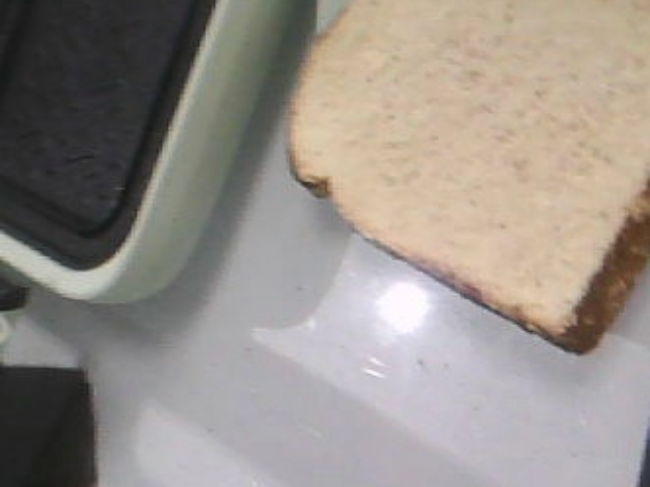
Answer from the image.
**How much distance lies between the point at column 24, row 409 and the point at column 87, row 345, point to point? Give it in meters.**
0.334

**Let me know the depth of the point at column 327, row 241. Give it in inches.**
14.0

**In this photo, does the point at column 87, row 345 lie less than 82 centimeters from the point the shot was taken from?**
Yes.

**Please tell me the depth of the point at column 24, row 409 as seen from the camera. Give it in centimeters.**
10.0

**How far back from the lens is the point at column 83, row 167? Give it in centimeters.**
35.8

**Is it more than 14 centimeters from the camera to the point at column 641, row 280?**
Yes.

